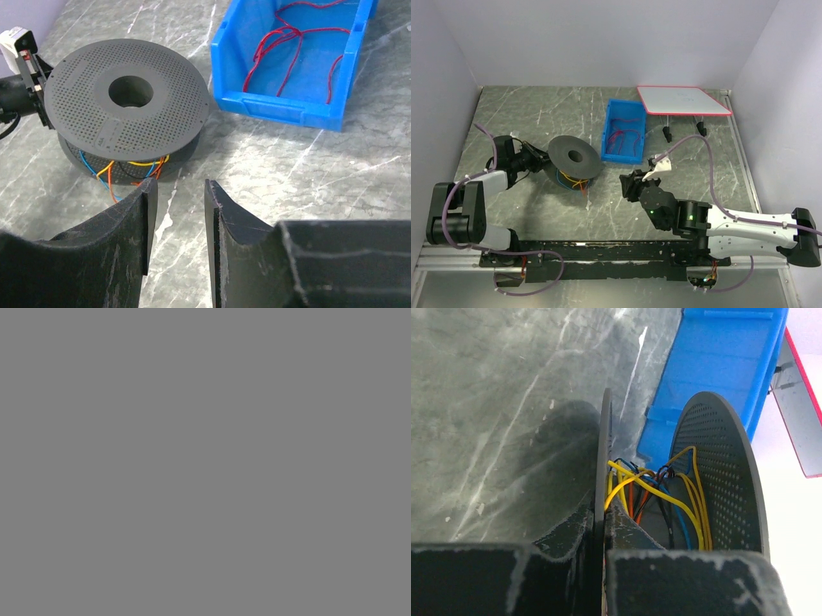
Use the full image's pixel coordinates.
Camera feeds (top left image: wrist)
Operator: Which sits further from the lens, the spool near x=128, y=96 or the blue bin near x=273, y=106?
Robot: spool
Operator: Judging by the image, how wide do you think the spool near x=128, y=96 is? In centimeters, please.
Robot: 18.9
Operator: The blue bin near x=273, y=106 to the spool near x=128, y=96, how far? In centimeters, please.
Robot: 19.0
